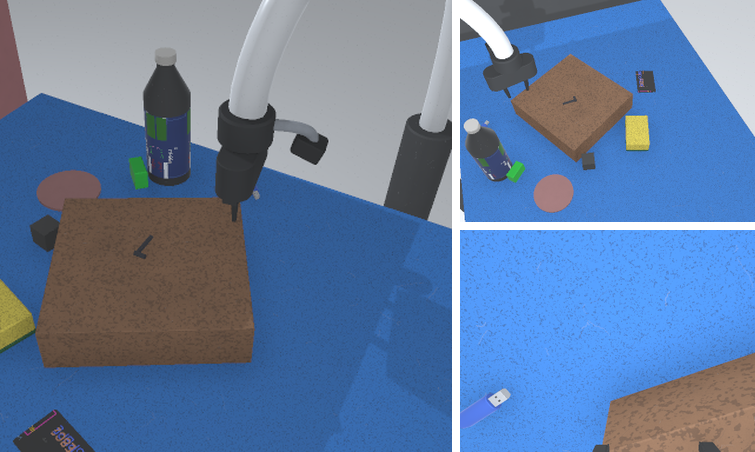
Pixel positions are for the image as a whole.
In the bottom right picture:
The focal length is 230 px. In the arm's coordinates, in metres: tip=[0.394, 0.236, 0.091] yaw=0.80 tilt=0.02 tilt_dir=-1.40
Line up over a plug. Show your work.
Plug: at (481, 408)
Where the gripper would land: (653, 442)
Gap right in the image ≈ -0.122 m
Gap up in the image ≈ -0.005 m (measured in the arm's xy plane; from this camera angle, the point appears above the landing spot)
Image right, in the arm's axes = (cos(yaw), sin(yaw)) = (cos(0.80), sin(0.80)) = (0.697, 0.717)
Image up, in the arm's axes = (-sin(yaw), cos(yaw)) = (-0.717, 0.697)
Move = gap right × image right + gap up × image up = -0.122 × (0.697, 0.717) + (-0.005) × (-0.717, 0.697) = (-0.081, -0.091) m
Target = tip + move = (0.394, 0.236) + (-0.081, -0.091) = (0.313, 0.145) m
Distance to move = √((-0.081)² + (-0.091)²) = 0.122 m
Lined up before moving (within 0.02 m)? 0.122 ≥ 0.02, so no
